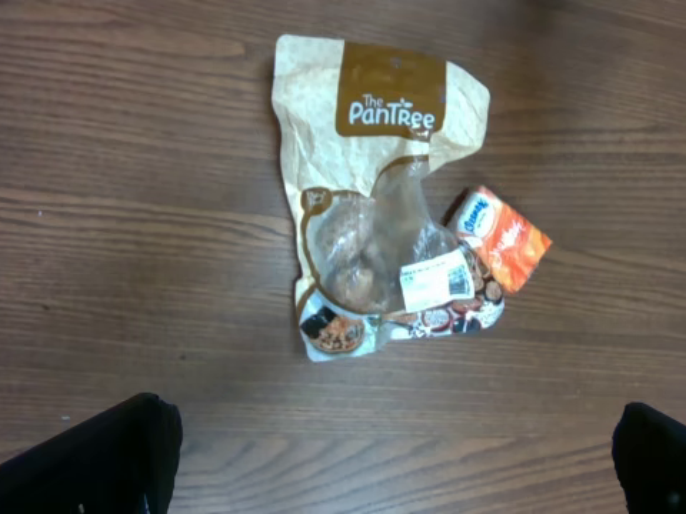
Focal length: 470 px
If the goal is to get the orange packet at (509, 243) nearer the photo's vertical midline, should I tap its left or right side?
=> right
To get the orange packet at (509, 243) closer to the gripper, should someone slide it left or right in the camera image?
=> left
